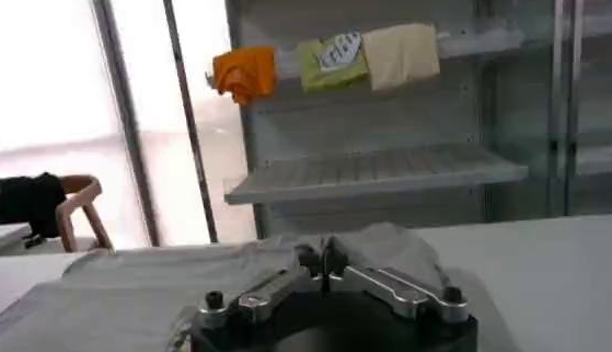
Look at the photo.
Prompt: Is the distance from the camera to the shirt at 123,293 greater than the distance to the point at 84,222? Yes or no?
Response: no

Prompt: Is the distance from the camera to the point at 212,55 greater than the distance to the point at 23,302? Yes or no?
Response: yes

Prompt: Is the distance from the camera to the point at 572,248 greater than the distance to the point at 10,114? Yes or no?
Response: no

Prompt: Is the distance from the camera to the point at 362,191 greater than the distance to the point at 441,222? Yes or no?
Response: no

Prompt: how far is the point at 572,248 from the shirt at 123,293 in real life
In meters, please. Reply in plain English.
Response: roughly 0.58 m

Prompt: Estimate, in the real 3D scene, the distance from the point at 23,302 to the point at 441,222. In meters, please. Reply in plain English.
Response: About 1.31 m.

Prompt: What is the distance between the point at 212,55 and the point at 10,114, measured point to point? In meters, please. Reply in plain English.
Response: Around 1.23 m, point to point.

